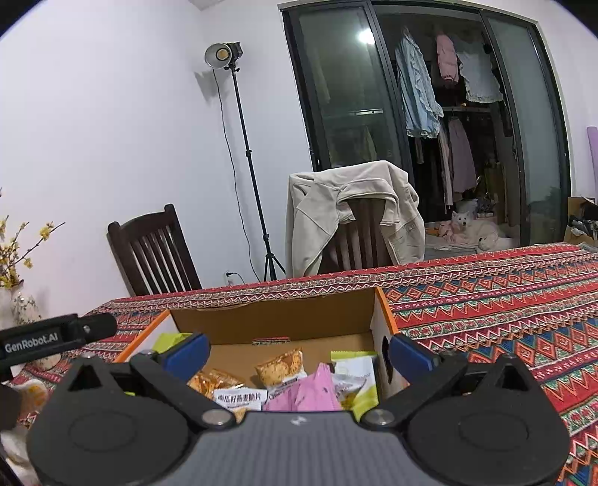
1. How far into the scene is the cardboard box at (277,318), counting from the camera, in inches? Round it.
16
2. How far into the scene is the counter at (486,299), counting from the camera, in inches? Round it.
15
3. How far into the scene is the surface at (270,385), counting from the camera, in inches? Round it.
12
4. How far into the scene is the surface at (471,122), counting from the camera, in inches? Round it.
105
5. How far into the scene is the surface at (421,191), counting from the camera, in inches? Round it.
117
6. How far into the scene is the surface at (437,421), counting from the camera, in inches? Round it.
2
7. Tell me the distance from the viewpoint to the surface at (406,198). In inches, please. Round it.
41
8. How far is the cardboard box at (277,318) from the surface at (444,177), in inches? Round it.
119
